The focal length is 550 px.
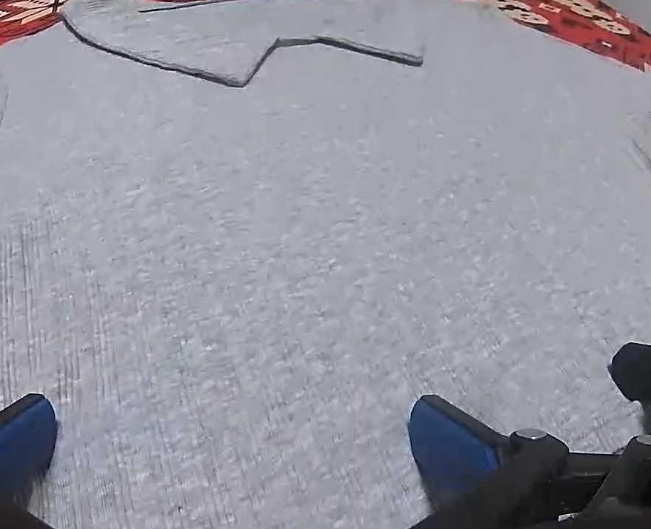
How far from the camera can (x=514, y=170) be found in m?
0.260

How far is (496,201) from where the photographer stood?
0.790 feet

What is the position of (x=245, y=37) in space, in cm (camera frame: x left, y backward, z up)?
(4.7, -32.9, 14.5)

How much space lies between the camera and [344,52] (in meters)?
0.338

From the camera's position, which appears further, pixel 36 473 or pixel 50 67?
pixel 50 67

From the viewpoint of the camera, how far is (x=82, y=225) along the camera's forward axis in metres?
0.200

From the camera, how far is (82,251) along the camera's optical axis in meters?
0.190

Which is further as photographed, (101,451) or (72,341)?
(72,341)

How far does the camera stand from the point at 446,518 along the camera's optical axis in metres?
0.075

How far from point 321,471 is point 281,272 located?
0.248 ft

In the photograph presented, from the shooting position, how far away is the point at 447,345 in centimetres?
18.0

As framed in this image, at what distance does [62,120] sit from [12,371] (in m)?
0.155

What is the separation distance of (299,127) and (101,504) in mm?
197

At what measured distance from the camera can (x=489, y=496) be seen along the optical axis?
3.21 inches

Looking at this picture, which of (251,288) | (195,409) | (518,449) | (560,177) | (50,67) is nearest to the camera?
(518,449)

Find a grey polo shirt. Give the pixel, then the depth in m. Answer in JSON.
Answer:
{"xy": [274, 218], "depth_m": 0.216}

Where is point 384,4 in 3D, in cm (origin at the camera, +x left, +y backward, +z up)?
(-5.2, -39.7, 20.2)

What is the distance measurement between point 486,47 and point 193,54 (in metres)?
0.212
